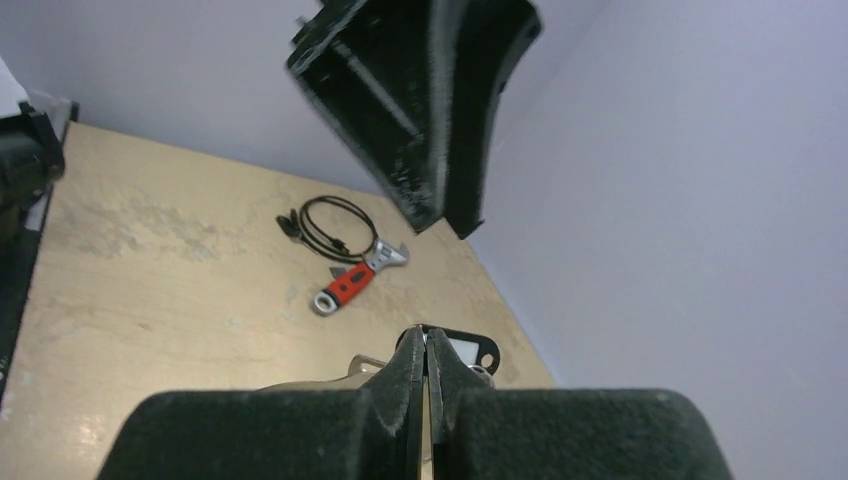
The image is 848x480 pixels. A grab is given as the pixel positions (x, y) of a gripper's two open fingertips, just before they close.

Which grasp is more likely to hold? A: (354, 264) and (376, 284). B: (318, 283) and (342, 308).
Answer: A

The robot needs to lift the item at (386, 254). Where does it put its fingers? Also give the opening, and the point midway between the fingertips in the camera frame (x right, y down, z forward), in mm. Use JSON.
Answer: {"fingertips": [[346, 266], [377, 285]], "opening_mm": 56, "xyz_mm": [-110, 47, 681]}

